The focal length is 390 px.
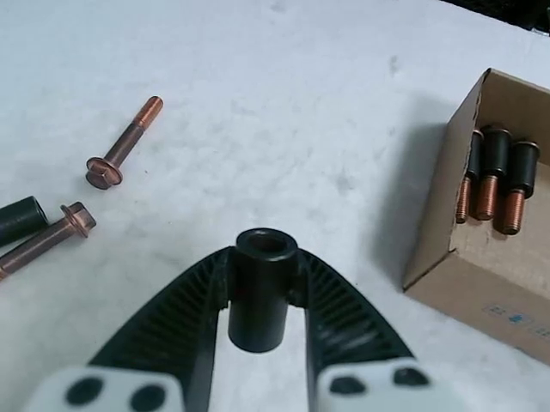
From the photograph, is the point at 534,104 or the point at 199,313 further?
the point at 534,104

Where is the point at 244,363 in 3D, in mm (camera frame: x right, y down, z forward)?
(-19, 76, 188)

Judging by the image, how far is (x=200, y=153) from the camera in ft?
0.85

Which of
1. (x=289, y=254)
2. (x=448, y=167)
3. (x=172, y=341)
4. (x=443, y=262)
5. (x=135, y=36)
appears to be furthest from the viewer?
(x=135, y=36)

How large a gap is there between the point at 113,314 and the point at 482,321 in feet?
0.61

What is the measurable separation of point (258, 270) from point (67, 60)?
0.27m

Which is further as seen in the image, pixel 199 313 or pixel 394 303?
pixel 394 303

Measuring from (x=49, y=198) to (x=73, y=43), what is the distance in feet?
0.50

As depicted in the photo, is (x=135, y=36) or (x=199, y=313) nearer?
(x=199, y=313)

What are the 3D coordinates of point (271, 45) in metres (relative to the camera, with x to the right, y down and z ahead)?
(-0.010, -0.138, 0.335)

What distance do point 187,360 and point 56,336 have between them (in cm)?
13.9

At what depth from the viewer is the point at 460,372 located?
19.5 cm

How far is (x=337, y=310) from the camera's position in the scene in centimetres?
10.2

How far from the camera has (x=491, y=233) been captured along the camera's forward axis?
24.5 cm

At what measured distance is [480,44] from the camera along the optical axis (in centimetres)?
37.2

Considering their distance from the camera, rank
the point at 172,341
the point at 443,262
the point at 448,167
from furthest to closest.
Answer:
the point at 448,167 > the point at 443,262 > the point at 172,341

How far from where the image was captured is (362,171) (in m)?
0.27

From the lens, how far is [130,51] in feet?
1.02

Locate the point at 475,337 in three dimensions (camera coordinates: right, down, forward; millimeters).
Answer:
(102, 70, 206)

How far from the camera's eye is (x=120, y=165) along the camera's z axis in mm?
240

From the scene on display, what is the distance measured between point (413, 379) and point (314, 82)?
271mm

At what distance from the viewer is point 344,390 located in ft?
0.24

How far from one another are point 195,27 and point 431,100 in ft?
0.69
